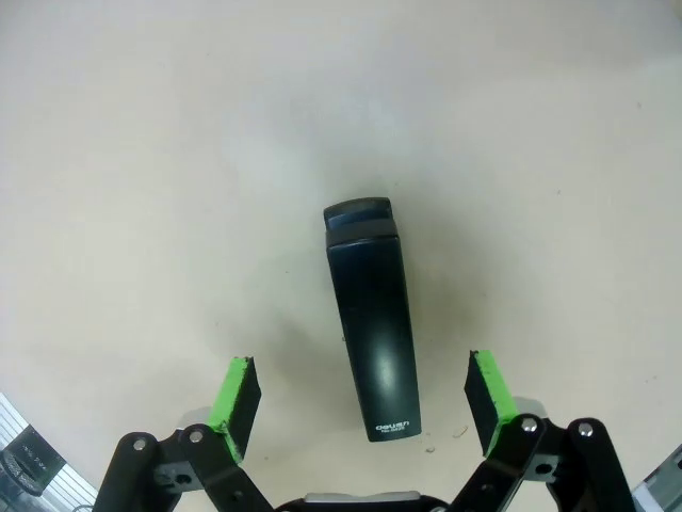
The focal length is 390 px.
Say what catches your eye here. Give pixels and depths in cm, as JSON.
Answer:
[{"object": "black stapler", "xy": [368, 309], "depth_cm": 14.5}]

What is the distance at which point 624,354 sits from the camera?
20.1cm

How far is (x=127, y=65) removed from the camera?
0.169m

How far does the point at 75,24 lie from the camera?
0.529 feet

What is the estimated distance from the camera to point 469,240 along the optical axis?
18.7 cm

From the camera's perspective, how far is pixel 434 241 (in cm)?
18.8

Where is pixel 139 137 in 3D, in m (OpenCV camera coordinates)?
(-0.109, -0.067, 0.179)

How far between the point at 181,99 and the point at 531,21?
18.9 centimetres

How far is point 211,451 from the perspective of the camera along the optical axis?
0.287 ft

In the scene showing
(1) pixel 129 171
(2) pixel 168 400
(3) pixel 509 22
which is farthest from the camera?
(2) pixel 168 400

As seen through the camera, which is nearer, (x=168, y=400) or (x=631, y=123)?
(x=631, y=123)

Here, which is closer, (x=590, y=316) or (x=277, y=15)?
(x=277, y=15)

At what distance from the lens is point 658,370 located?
20.3cm

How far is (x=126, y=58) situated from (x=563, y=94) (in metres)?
0.239

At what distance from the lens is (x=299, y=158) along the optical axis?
0.180 m

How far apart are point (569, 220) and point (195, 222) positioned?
0.200 m

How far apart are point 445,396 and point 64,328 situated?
249mm

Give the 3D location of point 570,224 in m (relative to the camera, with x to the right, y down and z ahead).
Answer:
(0.125, -0.020, 0.183)
